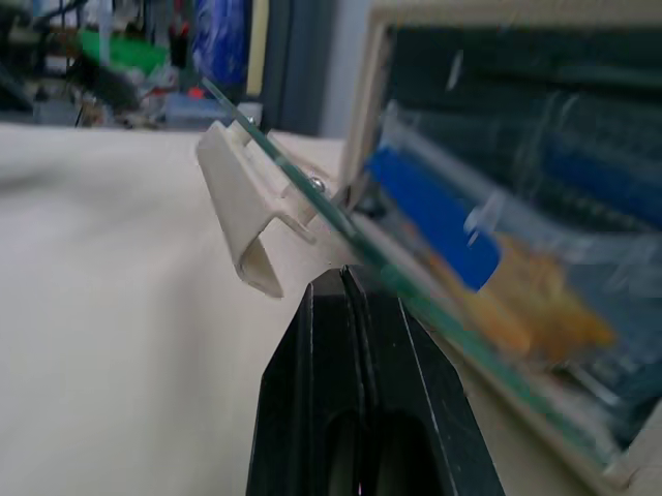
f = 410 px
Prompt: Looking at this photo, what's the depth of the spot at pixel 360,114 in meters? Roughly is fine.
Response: 0.32

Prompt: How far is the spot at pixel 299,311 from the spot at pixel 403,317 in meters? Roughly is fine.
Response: 0.02

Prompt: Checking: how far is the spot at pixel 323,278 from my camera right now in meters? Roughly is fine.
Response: 0.09

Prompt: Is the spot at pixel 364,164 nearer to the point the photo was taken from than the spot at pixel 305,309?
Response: Nope.

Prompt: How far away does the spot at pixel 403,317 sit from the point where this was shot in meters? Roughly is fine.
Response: 0.07

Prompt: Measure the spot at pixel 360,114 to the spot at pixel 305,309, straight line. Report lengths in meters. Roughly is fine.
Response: 0.27

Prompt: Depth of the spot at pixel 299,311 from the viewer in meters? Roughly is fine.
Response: 0.07

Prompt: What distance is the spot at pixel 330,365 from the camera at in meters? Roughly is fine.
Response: 0.06

